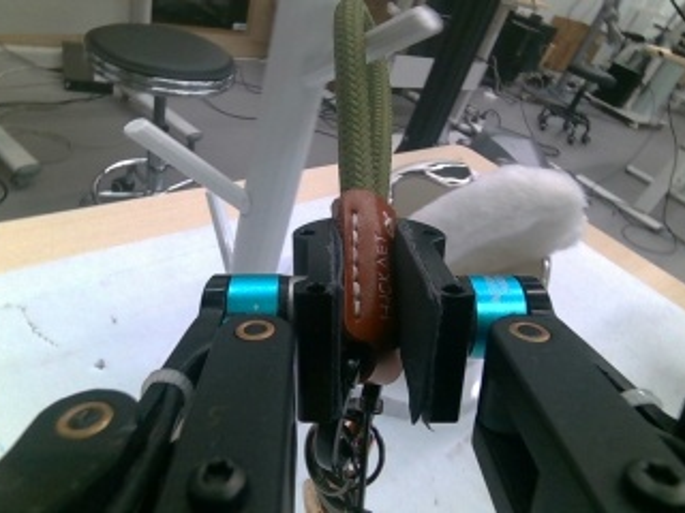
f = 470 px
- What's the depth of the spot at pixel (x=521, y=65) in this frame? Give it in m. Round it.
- 3.54 metres.
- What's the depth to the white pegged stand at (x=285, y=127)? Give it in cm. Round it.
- 16 centimetres.
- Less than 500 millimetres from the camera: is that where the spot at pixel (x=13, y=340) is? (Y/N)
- Y.
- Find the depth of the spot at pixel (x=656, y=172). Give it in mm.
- 3165 millimetres.
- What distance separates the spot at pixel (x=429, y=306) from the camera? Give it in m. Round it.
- 0.08 metres.
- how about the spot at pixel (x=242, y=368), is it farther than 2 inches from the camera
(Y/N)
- Y.
